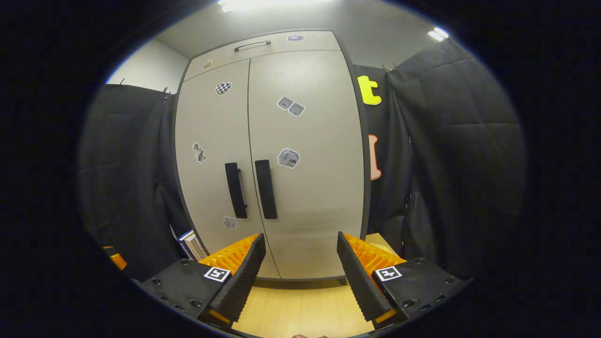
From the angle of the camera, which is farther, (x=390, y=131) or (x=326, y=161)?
(x=390, y=131)

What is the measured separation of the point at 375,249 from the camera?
0.099 m

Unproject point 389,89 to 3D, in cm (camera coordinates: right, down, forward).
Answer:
(60.1, -64.3, 75.1)

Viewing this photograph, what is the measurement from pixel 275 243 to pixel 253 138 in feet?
1.065

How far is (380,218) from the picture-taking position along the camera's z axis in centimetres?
97.8

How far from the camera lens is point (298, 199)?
0.343 m

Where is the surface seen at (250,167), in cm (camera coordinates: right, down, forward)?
(-11.8, -1.4, 33.8)

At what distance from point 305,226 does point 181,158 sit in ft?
1.483

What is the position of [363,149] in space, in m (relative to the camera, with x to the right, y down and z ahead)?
(0.138, -0.058, 0.308)

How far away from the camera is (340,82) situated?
11.14 inches

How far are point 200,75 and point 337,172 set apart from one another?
0.542m

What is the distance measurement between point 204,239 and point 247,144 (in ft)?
1.459

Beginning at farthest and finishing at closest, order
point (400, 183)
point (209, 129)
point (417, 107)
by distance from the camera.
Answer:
1. point (400, 183)
2. point (417, 107)
3. point (209, 129)

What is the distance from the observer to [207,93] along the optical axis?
311mm

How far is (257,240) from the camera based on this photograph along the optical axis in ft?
0.420

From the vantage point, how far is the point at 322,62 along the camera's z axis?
27.5 centimetres

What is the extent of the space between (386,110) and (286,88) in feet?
2.939

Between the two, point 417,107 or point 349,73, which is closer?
point 349,73

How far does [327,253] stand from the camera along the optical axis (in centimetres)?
36.9

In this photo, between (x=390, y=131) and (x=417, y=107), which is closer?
(x=417, y=107)

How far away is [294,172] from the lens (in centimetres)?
33.1

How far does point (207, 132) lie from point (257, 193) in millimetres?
231

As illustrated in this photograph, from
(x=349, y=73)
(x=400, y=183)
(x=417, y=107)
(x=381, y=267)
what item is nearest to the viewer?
(x=381, y=267)
